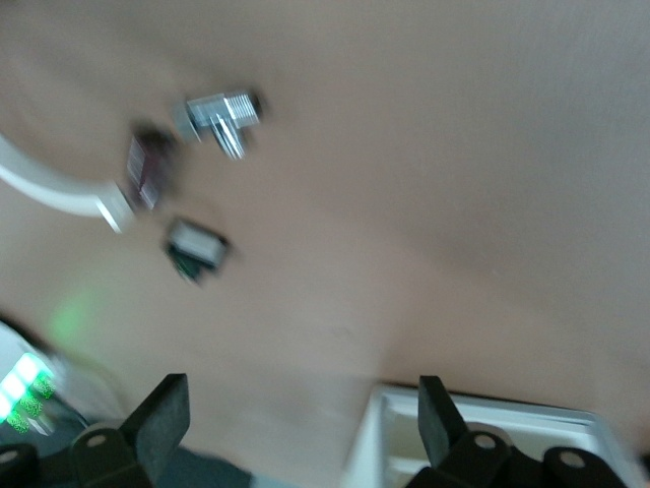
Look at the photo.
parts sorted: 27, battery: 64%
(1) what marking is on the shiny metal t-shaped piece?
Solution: thin ridges or lines near one end
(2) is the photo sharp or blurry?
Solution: blurry, like motion blur
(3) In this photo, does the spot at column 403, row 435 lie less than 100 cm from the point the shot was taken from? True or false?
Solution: True.
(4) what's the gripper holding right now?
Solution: nothing, it's empty
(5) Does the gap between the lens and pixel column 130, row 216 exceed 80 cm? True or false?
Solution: False.
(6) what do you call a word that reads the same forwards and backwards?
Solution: it's called a palindrome.
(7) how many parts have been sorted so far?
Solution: 27 parts
